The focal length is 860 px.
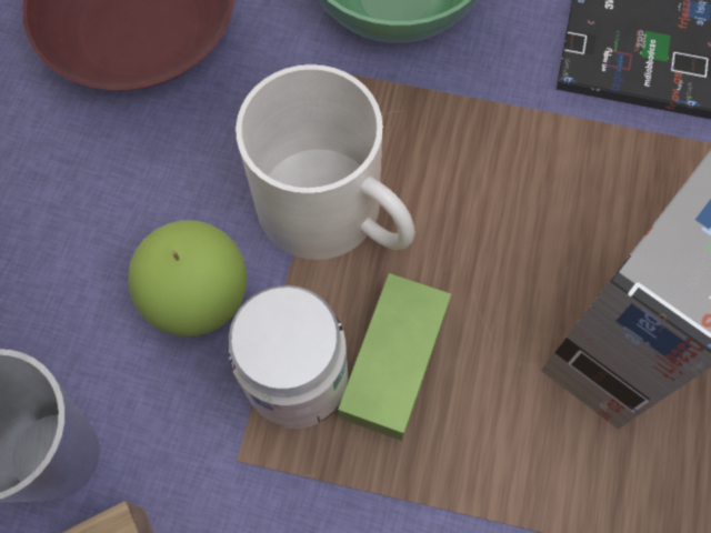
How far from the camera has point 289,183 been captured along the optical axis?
0.59m

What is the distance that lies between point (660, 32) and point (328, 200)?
0.30 metres

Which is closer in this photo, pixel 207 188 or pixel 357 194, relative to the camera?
pixel 357 194

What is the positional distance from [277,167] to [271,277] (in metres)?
0.08

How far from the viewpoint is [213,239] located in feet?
1.69

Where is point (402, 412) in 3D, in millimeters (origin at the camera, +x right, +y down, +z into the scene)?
(28, 86, 507)

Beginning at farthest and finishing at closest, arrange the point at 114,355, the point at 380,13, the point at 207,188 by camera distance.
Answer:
the point at 380,13 > the point at 207,188 > the point at 114,355

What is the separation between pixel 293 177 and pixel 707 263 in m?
0.29

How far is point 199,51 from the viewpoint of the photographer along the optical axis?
0.61m

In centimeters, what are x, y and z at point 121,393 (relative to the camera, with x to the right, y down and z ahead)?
(-14.7, 8.0, 54.2)

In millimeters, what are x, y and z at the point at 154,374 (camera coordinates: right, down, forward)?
(-127, 69, 547)

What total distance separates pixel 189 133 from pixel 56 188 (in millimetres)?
99

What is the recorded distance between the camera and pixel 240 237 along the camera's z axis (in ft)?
1.90

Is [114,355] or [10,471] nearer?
[10,471]

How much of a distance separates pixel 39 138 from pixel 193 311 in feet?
0.67

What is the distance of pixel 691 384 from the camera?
539 mm

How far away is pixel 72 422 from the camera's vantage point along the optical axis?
0.45 meters

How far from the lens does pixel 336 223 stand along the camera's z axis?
523mm

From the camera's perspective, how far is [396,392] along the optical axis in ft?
1.68

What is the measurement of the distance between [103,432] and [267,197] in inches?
7.09

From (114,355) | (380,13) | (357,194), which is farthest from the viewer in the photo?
(380,13)

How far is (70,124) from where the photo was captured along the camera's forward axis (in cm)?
61.3

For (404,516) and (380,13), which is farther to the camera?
(380,13)
